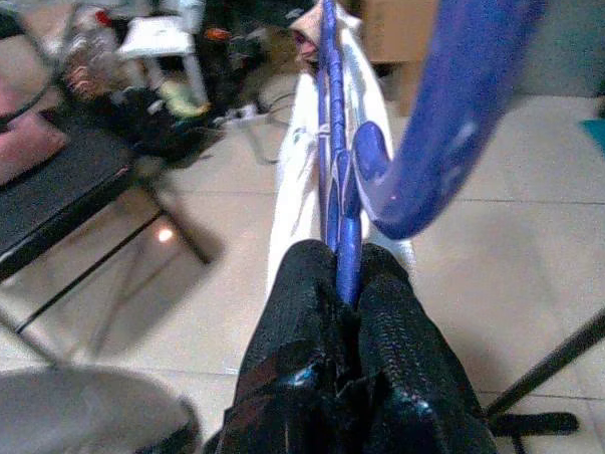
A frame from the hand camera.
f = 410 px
1. Relative to the camera, is the spot at pixel 488,129 nearer than the spot at pixel 170,288?
Yes.
2. Could you estimate how far the spot at pixel 170,256 is from the camera?
1.128 metres.
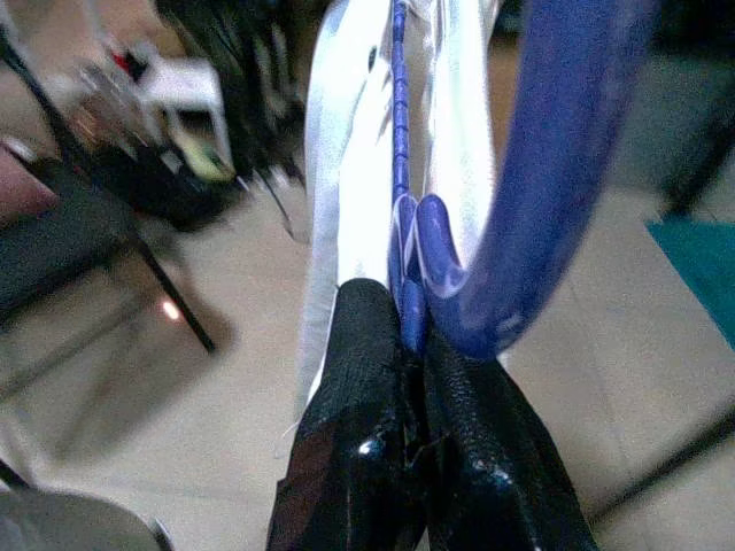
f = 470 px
3. Relative to the camera, is the spot at pixel 556,468 nearer than the spot at pixel 95,460?
Yes.
4. Could you estimate how far the spot at pixel 57,139 is from the camera?
0.907 metres.
